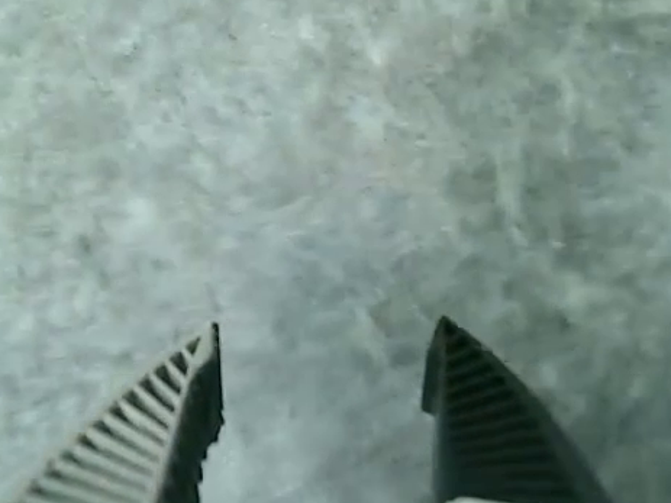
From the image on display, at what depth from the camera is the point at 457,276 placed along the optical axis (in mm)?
145

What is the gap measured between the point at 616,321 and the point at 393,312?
0.045 meters

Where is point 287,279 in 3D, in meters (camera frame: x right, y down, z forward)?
(-0.011, 0.006, 0.152)

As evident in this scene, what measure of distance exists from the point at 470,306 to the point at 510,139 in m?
0.038

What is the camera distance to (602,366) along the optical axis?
0.449 feet

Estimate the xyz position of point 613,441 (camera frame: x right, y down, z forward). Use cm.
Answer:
(5.5, 3.7, 13.4)

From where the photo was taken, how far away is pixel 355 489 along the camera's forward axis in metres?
0.141

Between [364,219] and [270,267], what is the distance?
2.5 cm

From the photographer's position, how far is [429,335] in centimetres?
14.4

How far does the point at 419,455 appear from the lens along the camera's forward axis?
14.0 centimetres

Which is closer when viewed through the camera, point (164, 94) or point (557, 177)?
point (557, 177)

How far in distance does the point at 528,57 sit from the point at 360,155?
0.143ft

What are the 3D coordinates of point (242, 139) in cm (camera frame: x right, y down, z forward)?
(-2.3, -2.8, 16.0)

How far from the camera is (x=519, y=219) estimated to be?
14.5 cm

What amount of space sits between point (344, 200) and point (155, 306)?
52mm

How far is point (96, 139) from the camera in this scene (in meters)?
0.168

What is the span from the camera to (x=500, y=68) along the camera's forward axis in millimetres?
152

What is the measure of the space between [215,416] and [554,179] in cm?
8.7

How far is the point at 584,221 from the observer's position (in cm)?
14.3
